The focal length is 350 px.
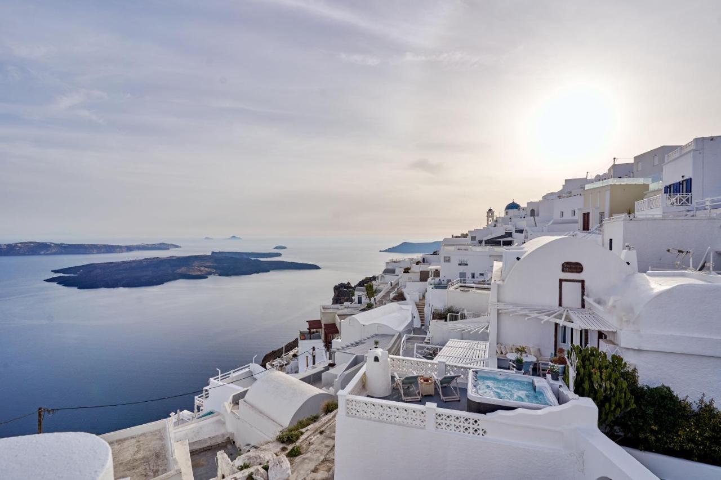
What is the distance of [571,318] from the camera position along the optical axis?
10.9 meters

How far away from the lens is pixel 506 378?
26.5ft

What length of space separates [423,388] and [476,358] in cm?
374

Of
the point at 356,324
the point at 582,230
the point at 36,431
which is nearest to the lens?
the point at 356,324

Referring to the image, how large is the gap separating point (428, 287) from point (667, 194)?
49.3 feet

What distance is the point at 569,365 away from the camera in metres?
8.03

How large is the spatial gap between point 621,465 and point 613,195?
24.0m

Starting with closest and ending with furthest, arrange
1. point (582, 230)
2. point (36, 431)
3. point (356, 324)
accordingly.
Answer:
1. point (356, 324)
2. point (582, 230)
3. point (36, 431)

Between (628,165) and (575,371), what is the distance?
38.8 meters

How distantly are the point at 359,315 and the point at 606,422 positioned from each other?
1686 cm

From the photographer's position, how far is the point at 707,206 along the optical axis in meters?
13.6

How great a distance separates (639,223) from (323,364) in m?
18.6

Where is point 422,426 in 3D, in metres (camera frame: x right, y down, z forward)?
(1.28, 3.84, 7.22)

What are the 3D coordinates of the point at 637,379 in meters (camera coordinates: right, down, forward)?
(6.59, 3.32, 8.38)

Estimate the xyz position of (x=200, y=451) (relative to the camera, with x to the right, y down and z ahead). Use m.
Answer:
(-7.14, 9.41, 15.68)

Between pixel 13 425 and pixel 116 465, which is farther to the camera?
pixel 13 425

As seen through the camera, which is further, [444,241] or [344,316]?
[444,241]

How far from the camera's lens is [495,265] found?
1872cm

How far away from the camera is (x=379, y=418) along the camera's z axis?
756cm

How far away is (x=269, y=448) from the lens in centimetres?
1047

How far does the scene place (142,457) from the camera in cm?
1054

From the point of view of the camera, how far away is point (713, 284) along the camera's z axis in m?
8.24

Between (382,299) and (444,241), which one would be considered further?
(444,241)
